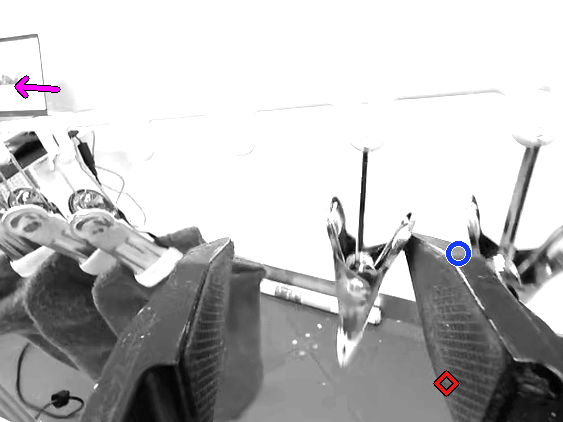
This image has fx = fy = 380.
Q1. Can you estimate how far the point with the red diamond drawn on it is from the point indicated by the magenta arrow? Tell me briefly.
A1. Just about 1.327 meters.

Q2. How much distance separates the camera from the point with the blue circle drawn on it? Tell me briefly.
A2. It's 0.082 meters away.

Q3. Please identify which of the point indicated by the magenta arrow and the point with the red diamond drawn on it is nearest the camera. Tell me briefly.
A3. That's the point with the red diamond drawn on it.

